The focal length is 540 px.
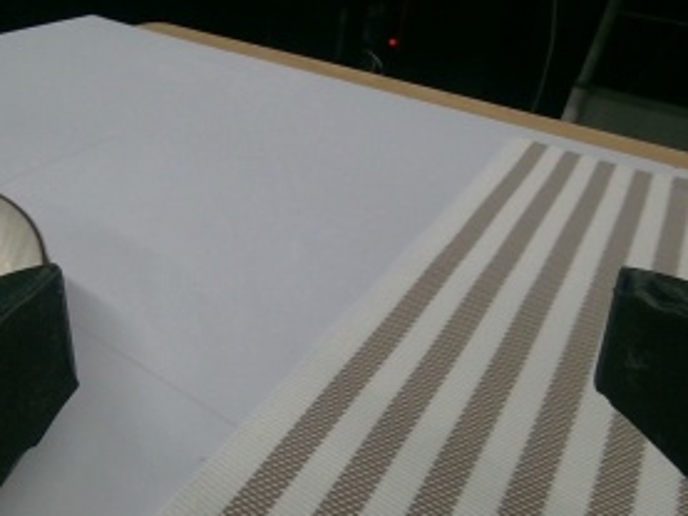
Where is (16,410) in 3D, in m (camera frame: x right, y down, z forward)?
(-0.046, 0.021, 0.070)

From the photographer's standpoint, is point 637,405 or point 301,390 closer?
point 637,405

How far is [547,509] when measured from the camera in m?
0.17

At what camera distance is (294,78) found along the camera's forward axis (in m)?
0.48

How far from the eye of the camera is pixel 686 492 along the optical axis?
178 mm

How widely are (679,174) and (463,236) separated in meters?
0.18

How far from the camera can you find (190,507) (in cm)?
15.3

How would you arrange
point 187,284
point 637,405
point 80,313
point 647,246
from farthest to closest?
point 647,246 > point 187,284 > point 80,313 > point 637,405

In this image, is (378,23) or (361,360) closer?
(361,360)

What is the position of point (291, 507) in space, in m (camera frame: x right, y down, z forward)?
(-0.016, 0.074, 0.158)

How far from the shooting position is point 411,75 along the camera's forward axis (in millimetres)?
1904

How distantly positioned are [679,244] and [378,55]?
1821 mm

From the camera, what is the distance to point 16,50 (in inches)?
18.74

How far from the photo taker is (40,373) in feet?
0.25

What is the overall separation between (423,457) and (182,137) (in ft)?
0.90

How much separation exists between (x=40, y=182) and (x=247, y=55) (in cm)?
31.8

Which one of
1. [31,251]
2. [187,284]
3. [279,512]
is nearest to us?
[279,512]

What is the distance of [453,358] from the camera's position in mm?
216

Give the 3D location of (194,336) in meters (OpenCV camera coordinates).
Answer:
(-0.060, 0.032, 0.212)

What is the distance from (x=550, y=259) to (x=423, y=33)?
1.72m

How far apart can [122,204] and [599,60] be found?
5.026 feet

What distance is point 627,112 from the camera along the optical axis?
1.49 m

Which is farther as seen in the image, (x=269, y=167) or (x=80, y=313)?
(x=269, y=167)
